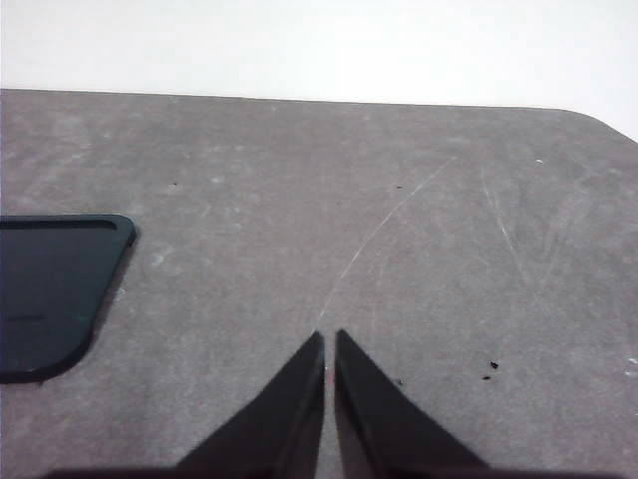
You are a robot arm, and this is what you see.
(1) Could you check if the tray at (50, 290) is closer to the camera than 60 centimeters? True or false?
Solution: true
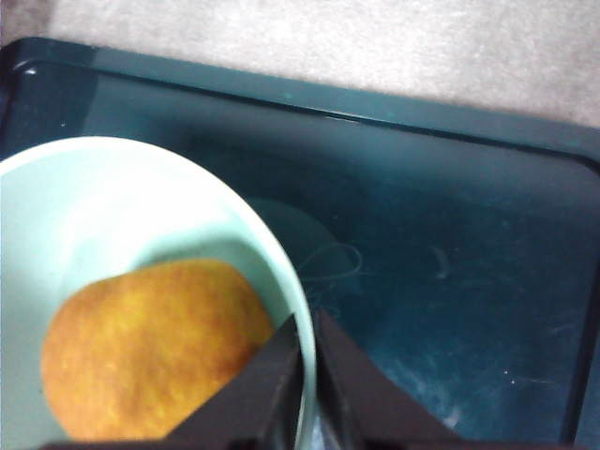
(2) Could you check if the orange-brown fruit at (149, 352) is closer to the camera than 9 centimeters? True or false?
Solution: false
